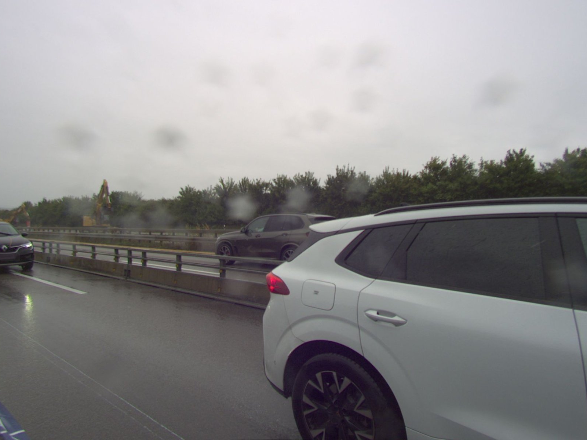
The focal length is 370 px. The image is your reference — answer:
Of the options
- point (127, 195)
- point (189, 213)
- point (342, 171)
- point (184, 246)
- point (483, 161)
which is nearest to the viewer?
point (184, 246)

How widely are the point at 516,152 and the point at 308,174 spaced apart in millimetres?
23245

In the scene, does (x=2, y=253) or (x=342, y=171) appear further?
(x=342, y=171)

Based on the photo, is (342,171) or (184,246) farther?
(342,171)

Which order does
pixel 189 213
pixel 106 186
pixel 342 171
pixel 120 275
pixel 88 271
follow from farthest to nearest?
1. pixel 189 213
2. pixel 106 186
3. pixel 342 171
4. pixel 88 271
5. pixel 120 275

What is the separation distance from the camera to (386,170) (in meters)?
42.1

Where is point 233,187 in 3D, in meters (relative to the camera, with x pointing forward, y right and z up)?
(55.70, -9.17, 4.83)

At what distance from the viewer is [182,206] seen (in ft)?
205

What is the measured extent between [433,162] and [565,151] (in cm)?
1074

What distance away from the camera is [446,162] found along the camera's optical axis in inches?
1503

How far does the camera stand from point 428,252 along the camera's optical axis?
6.87 ft

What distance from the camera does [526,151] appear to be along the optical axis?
1321 inches

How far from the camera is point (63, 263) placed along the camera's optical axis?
1208cm

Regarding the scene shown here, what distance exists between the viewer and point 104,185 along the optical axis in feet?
182

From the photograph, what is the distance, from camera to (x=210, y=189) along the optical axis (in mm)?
61928

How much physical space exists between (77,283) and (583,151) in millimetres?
38137

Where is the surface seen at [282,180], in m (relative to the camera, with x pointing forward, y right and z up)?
(51.85, -1.62, 5.42)

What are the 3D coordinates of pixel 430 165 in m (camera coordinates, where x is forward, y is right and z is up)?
(38.42, 14.09, 5.49)

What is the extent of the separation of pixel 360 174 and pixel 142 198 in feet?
163

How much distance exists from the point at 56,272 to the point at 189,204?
2078 inches

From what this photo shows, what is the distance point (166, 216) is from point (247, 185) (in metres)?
18.9

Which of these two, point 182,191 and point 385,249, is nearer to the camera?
point 385,249

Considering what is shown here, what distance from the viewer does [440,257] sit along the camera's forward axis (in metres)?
2.25
